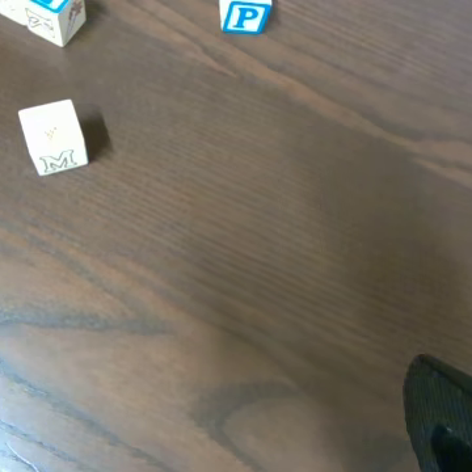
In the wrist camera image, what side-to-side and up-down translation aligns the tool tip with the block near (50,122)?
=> Left 0.080 m, then up 0.029 m
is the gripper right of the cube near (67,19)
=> Yes
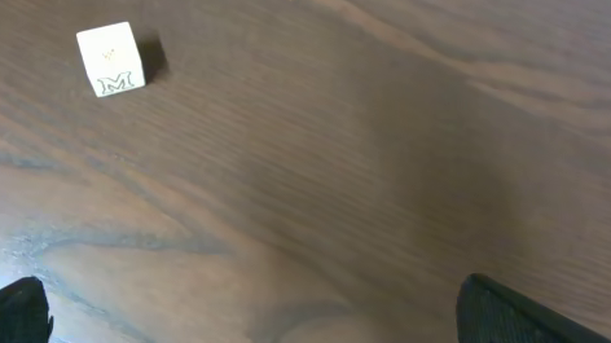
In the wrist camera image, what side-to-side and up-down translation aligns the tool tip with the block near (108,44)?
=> Left 0.080 m, then up 0.029 m
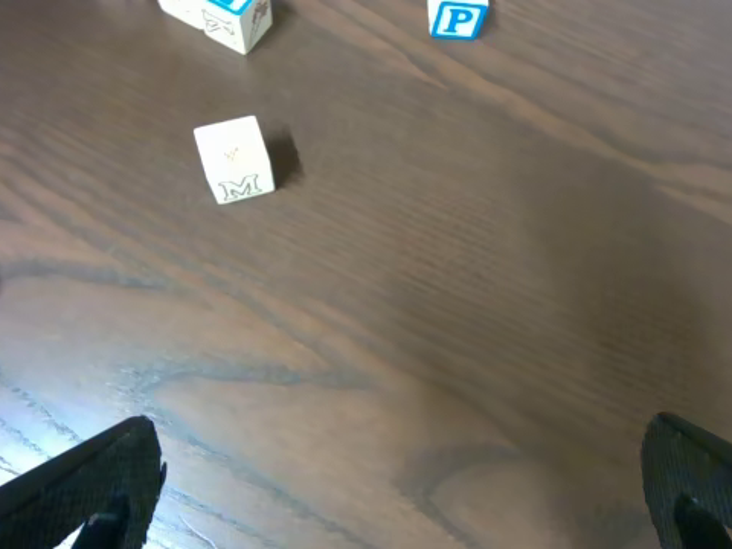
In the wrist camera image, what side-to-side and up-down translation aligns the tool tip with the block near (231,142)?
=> Left 0.080 m, then up 0.029 m
